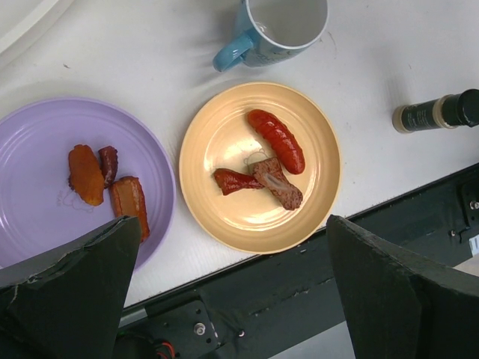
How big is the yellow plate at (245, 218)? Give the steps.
Actual size ~ 19.9 cm
Edge pixels: (259, 82), (259, 253)
Size in the image = 253 - 82 = 171 px
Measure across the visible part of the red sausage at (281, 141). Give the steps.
Actual size ~ 9.0 cm
Edge pixels: (255, 110), (304, 169)
Size in the image = sqrt((304 - 255)**2 + (169 - 110)**2) = 77 px
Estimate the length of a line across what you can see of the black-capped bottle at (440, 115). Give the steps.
Actual size ~ 3.5 cm
Edge pixels: (437, 99), (444, 128)
Size in the image = sqrt((444 - 437)**2 + (128 - 99)**2) = 30 px
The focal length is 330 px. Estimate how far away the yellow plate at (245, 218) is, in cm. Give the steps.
Depth = focal length * actual size / size in the image = 330 * 19.9 / 171 = 38.4 cm
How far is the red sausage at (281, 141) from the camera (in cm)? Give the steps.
Depth = focal length * actual size / size in the image = 330 * 9.0 / 77 = 38.6 cm
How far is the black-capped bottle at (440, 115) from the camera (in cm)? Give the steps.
Depth = focal length * actual size / size in the image = 330 * 3.5 / 30 = 38.5 cm
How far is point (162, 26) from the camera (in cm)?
36.4
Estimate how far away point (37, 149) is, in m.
0.331
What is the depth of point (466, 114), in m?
0.348
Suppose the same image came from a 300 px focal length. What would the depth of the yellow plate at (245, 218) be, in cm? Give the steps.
Depth = focal length * actual size / size in the image = 300 * 19.9 / 171 = 34.9 cm
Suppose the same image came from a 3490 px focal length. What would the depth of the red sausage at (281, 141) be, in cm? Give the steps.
Depth = focal length * actual size / size in the image = 3490 * 9.0 / 77 = 407.9 cm
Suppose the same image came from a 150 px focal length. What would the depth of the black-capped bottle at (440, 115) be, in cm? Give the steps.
Depth = focal length * actual size / size in the image = 150 * 3.5 / 30 = 17.5 cm
